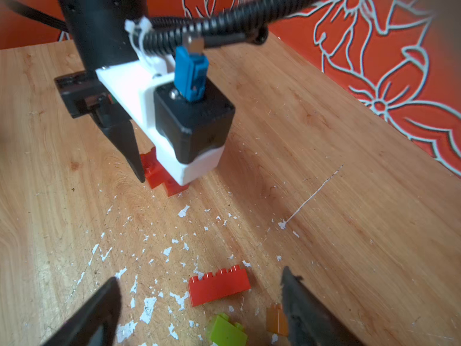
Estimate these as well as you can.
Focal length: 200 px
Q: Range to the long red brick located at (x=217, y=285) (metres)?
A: 0.208 m
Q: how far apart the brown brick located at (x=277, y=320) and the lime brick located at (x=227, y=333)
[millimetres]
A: 54 mm
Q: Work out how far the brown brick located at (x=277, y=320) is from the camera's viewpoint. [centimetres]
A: 20.3 cm
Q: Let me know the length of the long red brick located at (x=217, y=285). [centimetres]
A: 6.4 cm
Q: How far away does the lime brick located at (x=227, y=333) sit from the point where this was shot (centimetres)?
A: 18.7 cm
